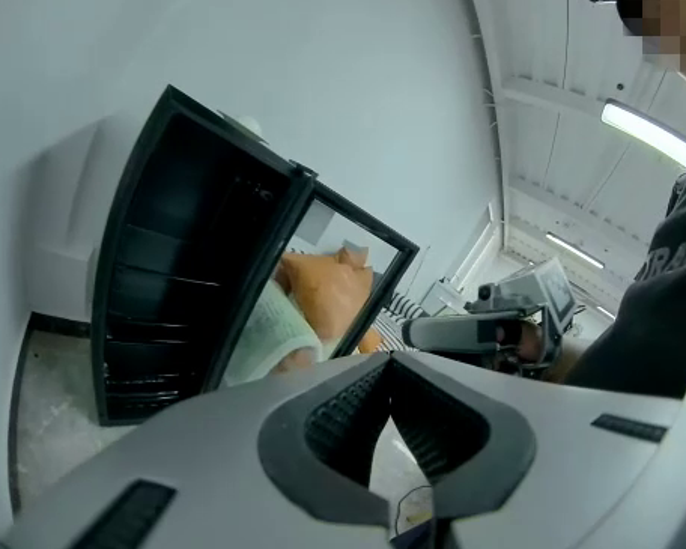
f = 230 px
Give the depth of pixel (x=414, y=355) relative to the camera.
0.102 metres from the camera.
what depth is pixel (x=282, y=232) at
It's 0.555 metres away.
Find the real distance, not the image one, between pixel (x=343, y=140) and pixel (x=414, y=355).
~1.241 metres
Does pixel (x=456, y=170) fall at a range of less than 0.8 metres from the camera?
no
Please identify which of pixel (x=303, y=112) and pixel (x=343, y=140) is nearest the camera.
The nearer one is pixel (x=303, y=112).
From the camera's point of view, is pixel (x=531, y=327) or pixel (x=403, y=83) farther away?
Probably pixel (x=403, y=83).
how far pixel (x=456, y=170) from pixel (x=303, y=112)
Close to 1.654 metres.
